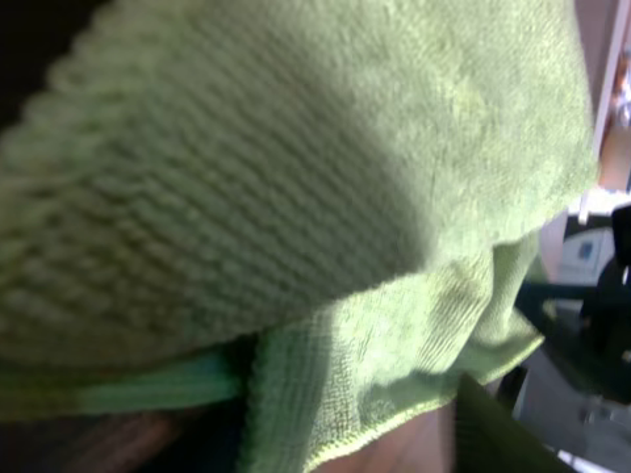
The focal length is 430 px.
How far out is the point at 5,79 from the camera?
0.167 feet

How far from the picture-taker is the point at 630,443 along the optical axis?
2384 mm

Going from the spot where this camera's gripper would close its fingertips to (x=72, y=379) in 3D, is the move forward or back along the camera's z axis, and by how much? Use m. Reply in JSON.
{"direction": "back", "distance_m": 0.038}

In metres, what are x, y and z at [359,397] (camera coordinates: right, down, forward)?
(0.014, 0.049, 0.129)

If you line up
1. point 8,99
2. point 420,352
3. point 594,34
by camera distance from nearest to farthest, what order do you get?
point 8,99 → point 420,352 → point 594,34

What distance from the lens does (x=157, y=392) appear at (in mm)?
67

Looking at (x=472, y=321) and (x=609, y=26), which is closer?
(x=472, y=321)

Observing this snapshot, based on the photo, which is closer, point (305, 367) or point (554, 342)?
point (305, 367)

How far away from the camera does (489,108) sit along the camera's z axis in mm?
71

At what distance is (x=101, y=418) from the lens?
7.0 cm

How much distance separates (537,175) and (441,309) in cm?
9.5

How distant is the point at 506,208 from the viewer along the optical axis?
7.9cm

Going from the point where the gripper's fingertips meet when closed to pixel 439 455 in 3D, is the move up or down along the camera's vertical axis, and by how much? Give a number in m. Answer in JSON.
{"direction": "down", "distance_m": 0.112}

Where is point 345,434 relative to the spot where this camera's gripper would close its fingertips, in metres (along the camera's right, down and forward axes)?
(0.000, 0.020, 0.021)

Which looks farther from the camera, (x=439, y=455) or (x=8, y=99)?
(x=439, y=455)

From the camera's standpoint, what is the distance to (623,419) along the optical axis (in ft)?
7.909

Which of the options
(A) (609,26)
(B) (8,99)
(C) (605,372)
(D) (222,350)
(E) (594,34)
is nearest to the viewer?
(B) (8,99)

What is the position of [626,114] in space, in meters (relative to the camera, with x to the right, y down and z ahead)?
(0.712, -0.279, 0.908)

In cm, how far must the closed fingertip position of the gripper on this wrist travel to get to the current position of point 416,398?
7.3

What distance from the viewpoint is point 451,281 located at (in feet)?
0.542

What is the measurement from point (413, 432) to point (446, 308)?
0.085 m

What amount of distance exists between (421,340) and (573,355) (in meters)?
0.109

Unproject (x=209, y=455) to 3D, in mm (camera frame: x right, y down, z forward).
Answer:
(-16, 34, 67)

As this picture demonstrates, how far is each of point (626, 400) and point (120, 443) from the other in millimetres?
234

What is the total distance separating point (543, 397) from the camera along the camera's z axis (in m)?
2.689

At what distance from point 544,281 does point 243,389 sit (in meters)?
0.199

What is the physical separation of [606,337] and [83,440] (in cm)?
24.3
